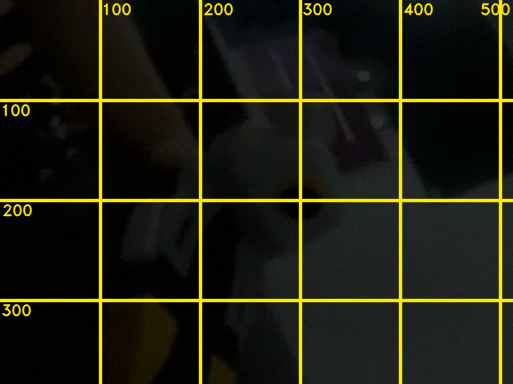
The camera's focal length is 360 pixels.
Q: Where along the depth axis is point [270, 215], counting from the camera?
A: Close to 7.7 in.
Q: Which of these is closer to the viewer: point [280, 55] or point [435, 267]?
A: Point [280, 55] is the nearer one.
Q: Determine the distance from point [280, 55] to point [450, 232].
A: Around 33.6 in.
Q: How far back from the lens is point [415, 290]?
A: Looks like 38.6 in.
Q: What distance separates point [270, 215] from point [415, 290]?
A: approx 37.6 in
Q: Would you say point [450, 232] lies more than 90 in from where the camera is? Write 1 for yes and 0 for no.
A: 0
